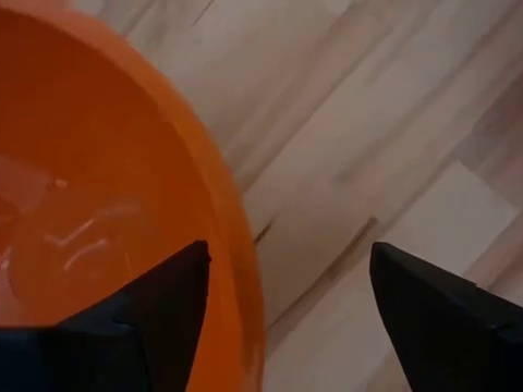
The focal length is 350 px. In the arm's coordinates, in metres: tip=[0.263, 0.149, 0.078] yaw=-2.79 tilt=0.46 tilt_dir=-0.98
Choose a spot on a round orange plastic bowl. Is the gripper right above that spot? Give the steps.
Round orange plastic bowl: at (57, 185)
Going straight down, the gripper lands at: (302, 249)
Error right in the picture ≈ -0.131 m
Error up in the picture ≈ 0.034 m
Picture right, in the arm's axes = (cos(yaw), sin(yaw)) = (cos(-2.79), sin(-2.79)) = (-0.939, -0.344)
Picture up, in the arm's axes = (-sin(yaw), cos(yaw)) = (0.344, -0.939)
Move = error right × picture right + error up × picture up = -0.131 × (-0.939, -0.344) + 0.034 × (0.344, -0.939) = (0.135, 0.013) m
Goal = tip + move = (0.263, 0.149) + (0.135, 0.013) = (0.398, 0.162) m
Distance to move = √(0.135² + 0.013²) = 0.136 m
Lined up (within 0.02 m)? 0.136 ≥ 0.02, so no
